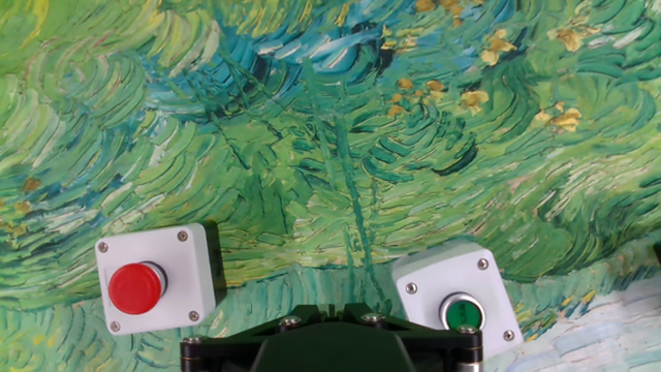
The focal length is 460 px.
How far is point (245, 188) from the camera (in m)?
0.406
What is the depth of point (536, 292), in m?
0.399
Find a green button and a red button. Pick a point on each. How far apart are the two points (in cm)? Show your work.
Green button: at (465, 314), depth ≈ 31.8 cm
Red button: at (136, 287), depth ≈ 31.6 cm
Offset across the image ≈ 22.3 cm
Depth offset = 31.8 - 31.6 = 0.2 cm
Distance = √(offset across the image² + depth offset²) = √(22.3² + 0.2²) = 22.3 cm
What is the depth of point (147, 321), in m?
0.341
